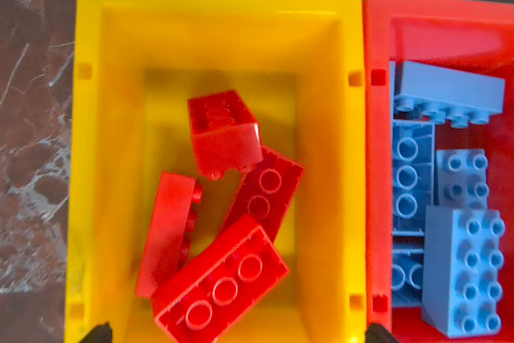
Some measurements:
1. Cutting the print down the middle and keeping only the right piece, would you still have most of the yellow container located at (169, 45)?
No
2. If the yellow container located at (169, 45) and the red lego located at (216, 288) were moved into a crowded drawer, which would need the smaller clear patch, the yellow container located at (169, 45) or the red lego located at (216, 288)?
The red lego
